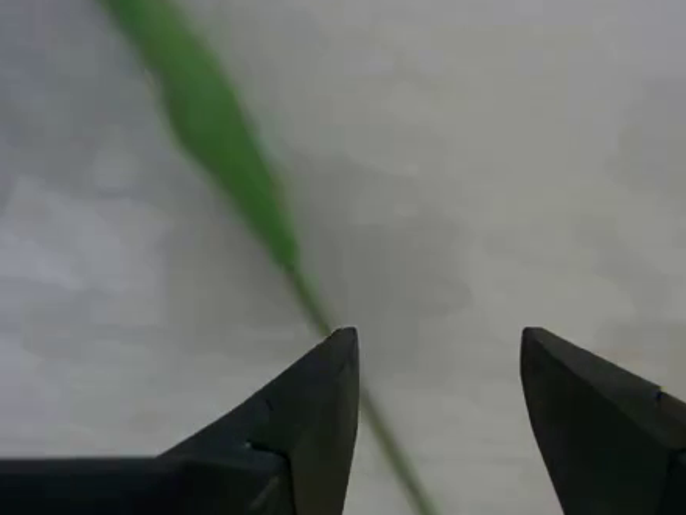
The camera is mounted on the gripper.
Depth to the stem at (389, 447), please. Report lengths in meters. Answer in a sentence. The camera sees the stem at (389, 447) at a depth of 0.188 meters.
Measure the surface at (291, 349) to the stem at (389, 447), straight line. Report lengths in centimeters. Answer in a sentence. The segment joining the surface at (291, 349) and the stem at (389, 447) has a length of 5.3 centimeters.
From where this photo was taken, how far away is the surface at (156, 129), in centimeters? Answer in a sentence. From the lens, the surface at (156, 129) is about 16.6 centimeters away.
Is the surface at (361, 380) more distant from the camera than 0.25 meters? No
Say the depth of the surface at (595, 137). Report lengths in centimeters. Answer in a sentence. The z-distance from the camera to the surface at (595, 137) is 17.5 centimeters.
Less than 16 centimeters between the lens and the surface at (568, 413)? Yes
